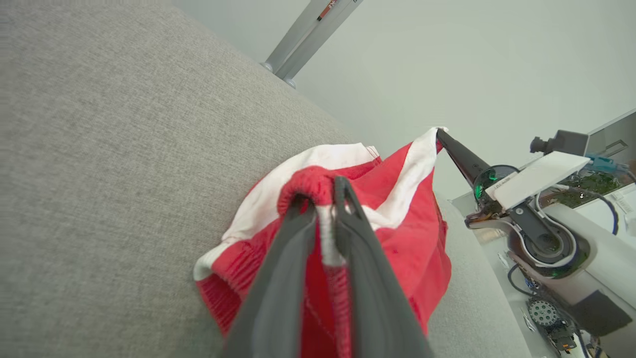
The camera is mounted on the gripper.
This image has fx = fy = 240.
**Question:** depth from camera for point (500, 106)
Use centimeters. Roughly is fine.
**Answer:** 72 cm

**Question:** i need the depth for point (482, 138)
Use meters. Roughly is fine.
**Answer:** 0.82 m

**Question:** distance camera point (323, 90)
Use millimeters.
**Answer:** 639 mm

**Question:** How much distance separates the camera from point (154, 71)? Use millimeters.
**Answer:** 161 mm

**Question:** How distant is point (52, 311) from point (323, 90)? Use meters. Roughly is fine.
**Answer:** 0.63 m

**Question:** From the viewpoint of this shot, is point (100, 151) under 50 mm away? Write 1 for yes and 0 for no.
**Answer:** 0

